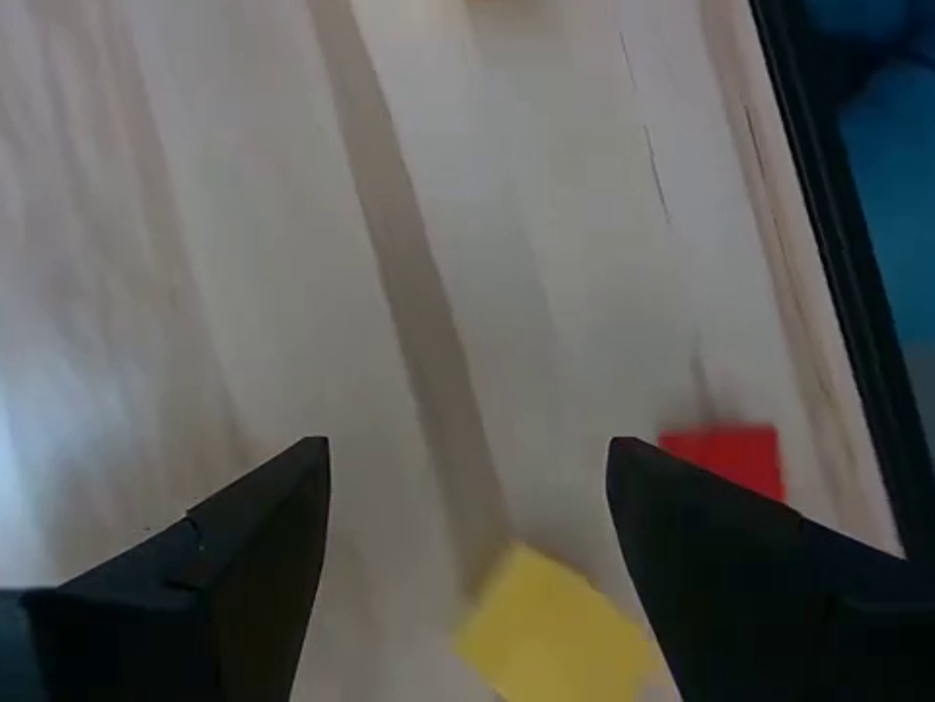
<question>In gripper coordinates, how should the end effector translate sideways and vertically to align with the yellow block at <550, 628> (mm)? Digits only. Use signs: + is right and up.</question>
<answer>(20, -42)</answer>
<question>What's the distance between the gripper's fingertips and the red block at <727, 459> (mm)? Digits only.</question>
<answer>100</answer>
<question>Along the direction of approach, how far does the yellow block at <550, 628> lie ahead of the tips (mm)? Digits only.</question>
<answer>7</answer>
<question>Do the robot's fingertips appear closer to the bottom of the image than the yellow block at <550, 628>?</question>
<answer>no</answer>
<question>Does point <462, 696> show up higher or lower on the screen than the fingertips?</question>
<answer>lower</answer>
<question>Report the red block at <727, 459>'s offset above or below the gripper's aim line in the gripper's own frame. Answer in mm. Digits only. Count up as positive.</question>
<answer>-30</answer>
